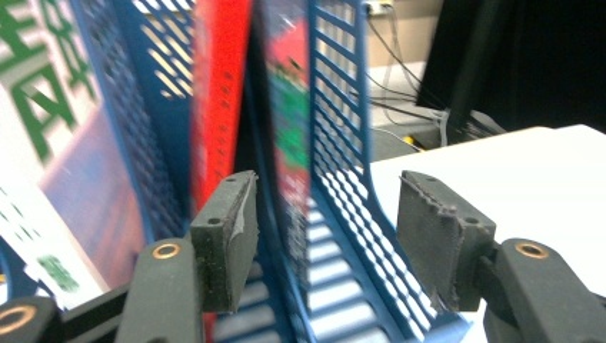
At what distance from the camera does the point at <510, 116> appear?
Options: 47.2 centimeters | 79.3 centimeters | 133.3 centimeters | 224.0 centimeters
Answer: 133.3 centimeters
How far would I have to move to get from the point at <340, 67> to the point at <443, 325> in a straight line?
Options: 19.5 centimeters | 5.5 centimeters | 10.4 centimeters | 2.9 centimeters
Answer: 19.5 centimeters
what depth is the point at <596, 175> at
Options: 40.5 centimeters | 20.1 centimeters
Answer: 40.5 centimeters
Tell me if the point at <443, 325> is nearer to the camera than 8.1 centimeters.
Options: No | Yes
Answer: No
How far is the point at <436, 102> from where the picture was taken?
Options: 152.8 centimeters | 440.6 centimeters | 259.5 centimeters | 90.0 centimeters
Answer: 152.8 centimeters
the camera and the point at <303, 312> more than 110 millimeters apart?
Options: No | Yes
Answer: Yes
